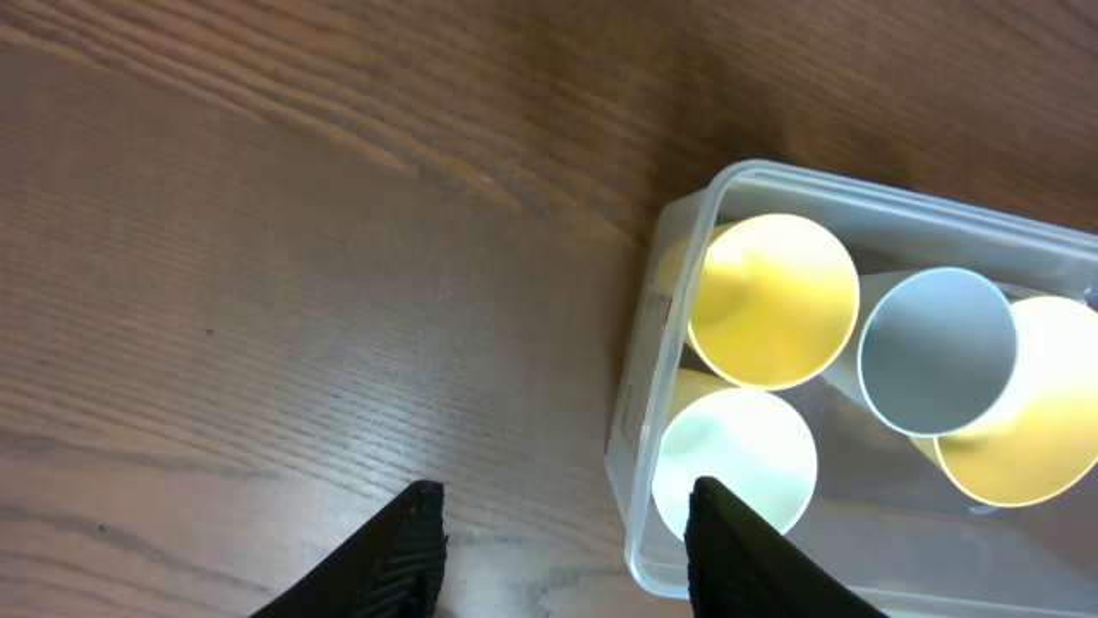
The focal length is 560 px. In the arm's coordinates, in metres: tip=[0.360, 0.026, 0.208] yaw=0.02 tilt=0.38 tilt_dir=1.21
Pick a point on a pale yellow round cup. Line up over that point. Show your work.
Pale yellow round cup: pixel (776, 308)
Where the gripper would land: (494, 328)
Gap right in the image ~ 0.140 m
Gap up in the image ~ 0.015 m
Image right, in the arm's axes = (cos(yaw), sin(yaw)) = (cos(0.02), sin(0.02)) = (1.000, 0.020)
Image up, in the arm's axes = (-sin(yaw), cos(yaw)) = (-0.020, 1.000)
Move = gap right * image right + gap up * image up = 0.140 * (1.000, 0.020) + 0.015 * (-0.020, 1.000) = (0.140, 0.018) m
New position = tip + move = (0.360, 0.026) + (0.140, 0.018) = (0.500, 0.044) m
Distance to move = sqrt(0.140**2 + 0.018**2) = 0.141 m
Already lined up (within 0.02 m)? 0.141 >= 0.02, so no
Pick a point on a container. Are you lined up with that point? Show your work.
Container: pixel (935, 555)
Where the gripper would land: (494, 328)
Gap right in the image ~ 0.291 m
Gap up in the image ~ -0.156 m
Image right, in the arm's axes = (cos(yaw), sin(yaw)) = (cos(0.02), sin(0.02)) = (1.000, 0.020)
Image up, in the arm's axes = (-sin(yaw), cos(yaw)) = (-0.020, 1.000)
Move = gap right * image right + gap up * image up = 0.291 * (1.000, 0.020) + (-0.156) * (-0.020, 1.000) = (0.294, -0.150) m
New position = tip + move = (0.360, 0.026) + (0.294, -0.150) = (0.654, -0.124) m
Distance to move = sqrt(0.294**2 + (-0.150)**2) = 0.330 m
Lined up (within 0.02 m)? 0.330 >= 0.02, so no
